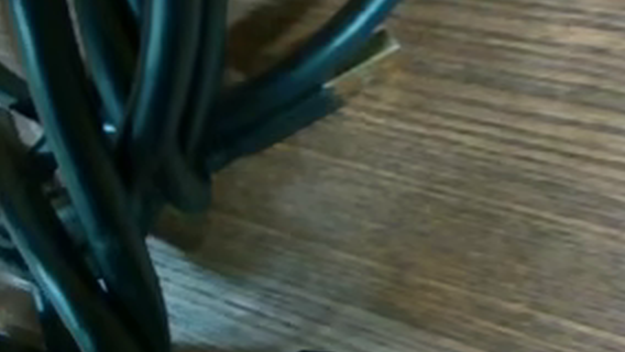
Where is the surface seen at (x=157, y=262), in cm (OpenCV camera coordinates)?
(-2.9, 1.6, 13.3)

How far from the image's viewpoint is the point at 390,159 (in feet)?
0.388

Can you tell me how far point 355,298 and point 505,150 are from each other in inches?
1.33

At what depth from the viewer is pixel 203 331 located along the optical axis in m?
0.131

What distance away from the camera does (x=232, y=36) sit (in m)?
0.126

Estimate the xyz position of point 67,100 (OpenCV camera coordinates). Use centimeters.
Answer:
(-2.8, -0.9, 7.9)

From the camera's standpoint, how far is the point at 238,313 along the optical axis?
0.421 ft

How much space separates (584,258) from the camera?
0.361 feet

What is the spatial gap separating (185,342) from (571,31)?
83mm

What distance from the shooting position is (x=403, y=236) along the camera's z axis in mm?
118

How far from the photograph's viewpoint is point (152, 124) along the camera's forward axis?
0.291ft

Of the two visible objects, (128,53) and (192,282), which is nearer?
(128,53)

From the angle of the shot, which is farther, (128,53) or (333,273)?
(333,273)

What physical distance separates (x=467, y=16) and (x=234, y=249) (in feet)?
0.182

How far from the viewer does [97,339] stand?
0.301ft

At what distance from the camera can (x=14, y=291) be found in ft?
0.470

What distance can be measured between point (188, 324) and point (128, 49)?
0.056 metres

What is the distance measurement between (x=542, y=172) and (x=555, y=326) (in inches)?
0.89

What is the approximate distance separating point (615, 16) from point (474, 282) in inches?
1.74

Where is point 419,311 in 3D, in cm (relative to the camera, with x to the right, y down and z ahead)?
(1.6, 2.1, 11.8)
